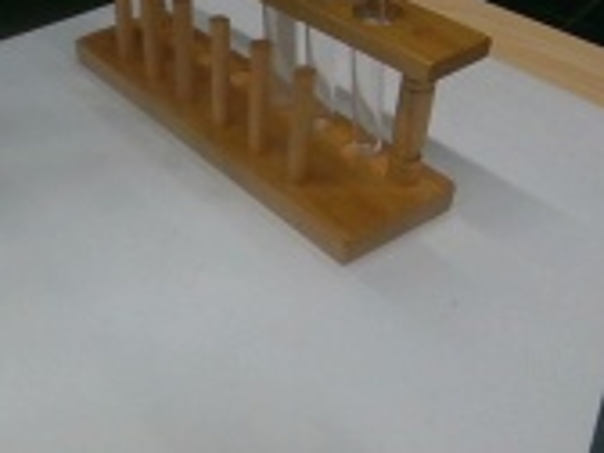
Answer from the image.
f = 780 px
From where the picture was taken, the point at <415, 102> is about 35.0 cm away.
The point at <124, 26> lies at roughly 44.7 cm from the camera.
From the lens, the point at <321, 418> is about 28.8 cm away.
For the point at <19, 170> versus the point at <246, 296>, closer to the camera is the point at <246, 296>.
How much farther the point at <113, 142> is than the point at <573, 296> from the camera: 6.7 cm.
Measured point to point, the point at <321, 418> and the point at <415, 102> are 14.1 cm apart.
